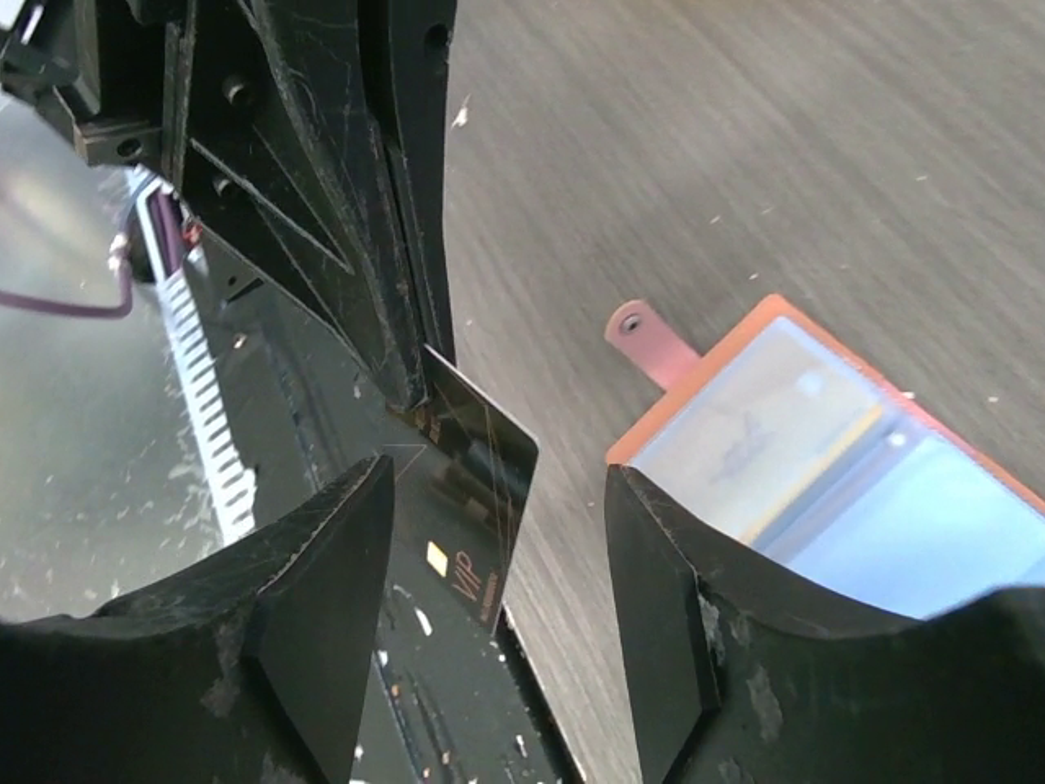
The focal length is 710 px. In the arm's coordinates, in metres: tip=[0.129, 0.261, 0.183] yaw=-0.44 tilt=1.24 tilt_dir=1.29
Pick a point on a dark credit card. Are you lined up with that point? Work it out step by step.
Dark credit card: at (472, 492)
Going straight down, the gripper lands at: (511, 483)
Error right in the image ≈ -0.015 m
Error up in the image ≈ 0.002 m
Image right, in the arm's axes = (cos(yaw), sin(yaw)) = (cos(-0.44), sin(-0.44)) = (0.905, -0.426)
Image up, in the arm's axes = (-sin(yaw), cos(yaw)) = (0.426, 0.905)
Move = error right * image right + error up * image up = -0.015 * (0.905, -0.426) + 0.002 * (0.426, 0.905) = (-0.013, 0.008) m
Goal = tip + move = (0.129, 0.261) + (-0.013, 0.008) = (0.116, 0.269) m
Length of the move = sqrt((-0.013)^2 + 0.008^2) = 0.015 m
Lined up (within 0.02 m)? 0.015 < 0.02, so yes
